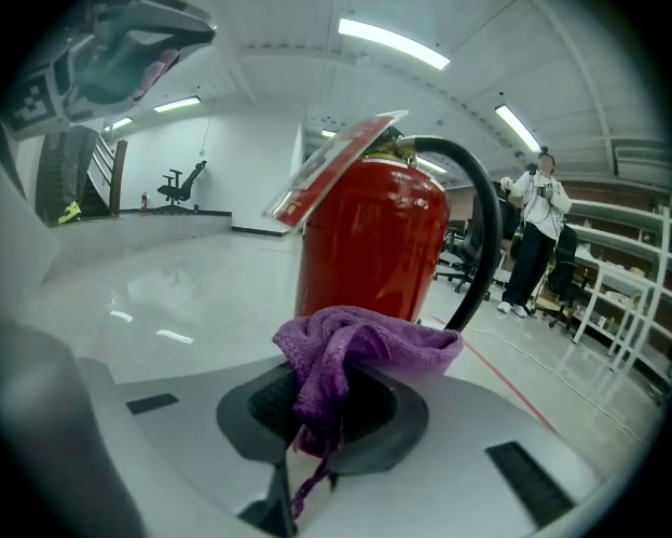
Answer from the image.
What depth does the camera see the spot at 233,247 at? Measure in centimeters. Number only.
152.1
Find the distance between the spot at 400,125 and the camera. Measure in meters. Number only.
2.696
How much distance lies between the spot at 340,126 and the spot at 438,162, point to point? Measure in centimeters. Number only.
280.1
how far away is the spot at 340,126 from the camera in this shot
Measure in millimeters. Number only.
3111
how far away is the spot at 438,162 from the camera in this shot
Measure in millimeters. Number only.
3643
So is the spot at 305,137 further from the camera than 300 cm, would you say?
yes
